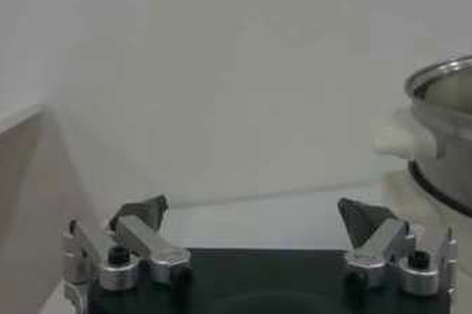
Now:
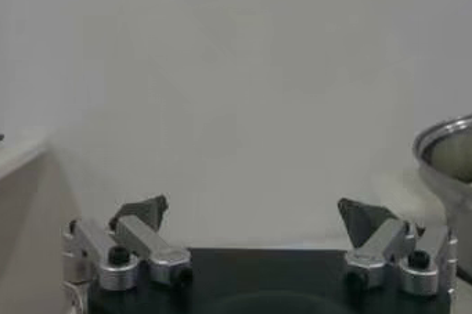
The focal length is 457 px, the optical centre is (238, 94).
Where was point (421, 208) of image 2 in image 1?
[411, 142]
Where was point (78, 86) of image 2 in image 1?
[70, 46]
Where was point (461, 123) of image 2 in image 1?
[455, 64]
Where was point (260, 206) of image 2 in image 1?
[257, 161]
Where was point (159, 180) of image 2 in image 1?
[156, 138]
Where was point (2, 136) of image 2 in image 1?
out of view
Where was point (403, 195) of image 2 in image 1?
[392, 133]
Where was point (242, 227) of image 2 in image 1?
[240, 182]
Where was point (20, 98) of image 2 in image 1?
[12, 60]
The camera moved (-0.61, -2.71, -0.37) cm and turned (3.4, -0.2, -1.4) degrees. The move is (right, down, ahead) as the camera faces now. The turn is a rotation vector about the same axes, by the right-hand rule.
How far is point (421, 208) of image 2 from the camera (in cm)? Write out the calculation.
Match in image 1: (411, 142)
Lens distortion: small
With the camera's turn undone = (411, 142) rotated by (-3.4, 0.2, 1.4) degrees = (413, 174)
Disparity in y = 174 - 208 = -34 px
Pixels from centre = 174 - 94 = 80 px
Depth = (focal length · move down - pixels from centre · move ahead) / disparity = (457 · (-2.71) - 80 · (-0.37)) / (-34) = (-1238.47 - (-29.6)) / (-34) = -1208.87 / (-34) = 35.6 cm
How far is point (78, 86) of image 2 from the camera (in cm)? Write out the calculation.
Match in image 1: (70, 46)
Lens distortion: small
With the camera's turn undone = (70, 46) rotated by (-3.4, 0.2, 1.4) degrees = (73, 69)
Disparity in y = 69 - 86 = -17 px
Pixels from centre = 69 - 94 = -25 px
Depth = (focal length · move down - pixels from centre · move ahead) / disparity = (457 · (-2.71) - (-25) · (-0.37)) / (-17) = (-1238.47 - 9.25) / (-17) = -1247.72 / (-17) = 73.4 cm
